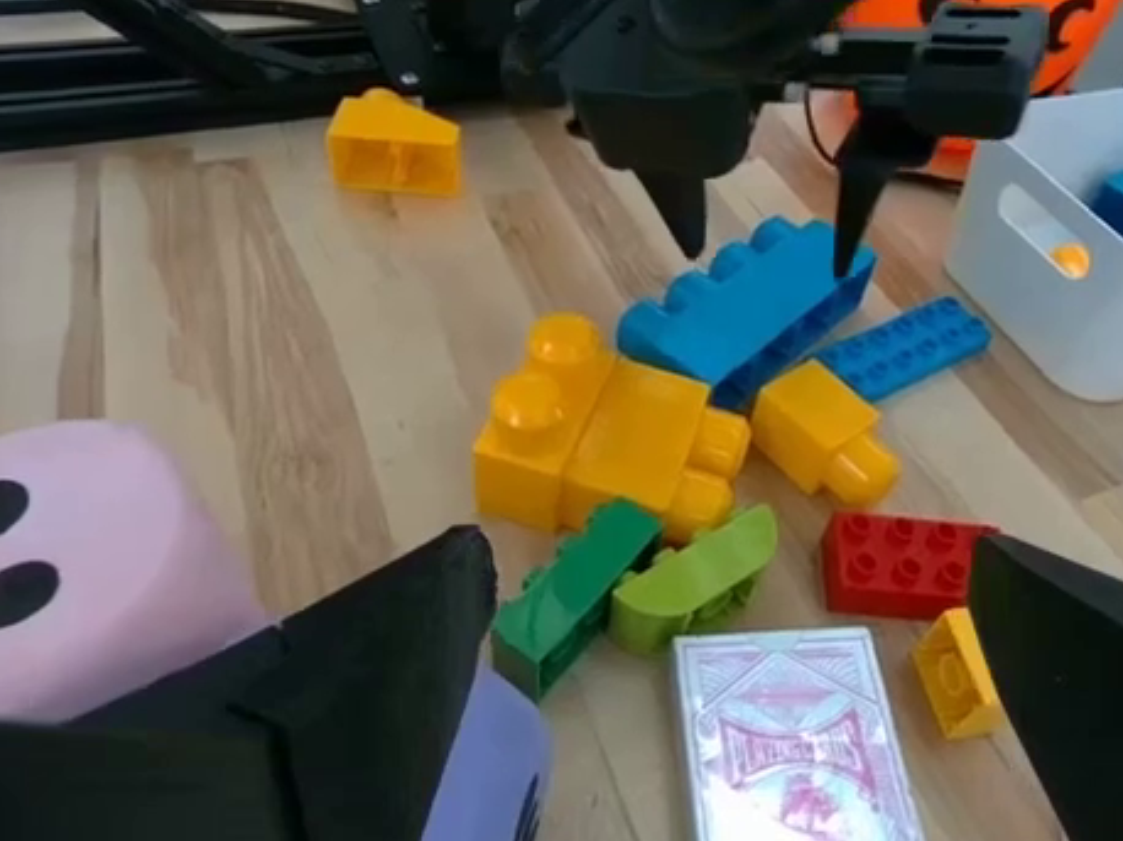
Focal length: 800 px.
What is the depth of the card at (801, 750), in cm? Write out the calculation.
True span: about 6.6 cm
Edge pixels: (682, 759), (897, 743)
Span in the image = sqrt((897 - 682)^2 + (759 - 743)^2) = 216 px
Distance from the camera = focal length * true span / span in the image = 800 * 6.6 / 216 = 24.4 cm
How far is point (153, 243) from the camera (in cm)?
37.3
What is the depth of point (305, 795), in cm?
6.3
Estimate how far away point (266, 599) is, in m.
0.27
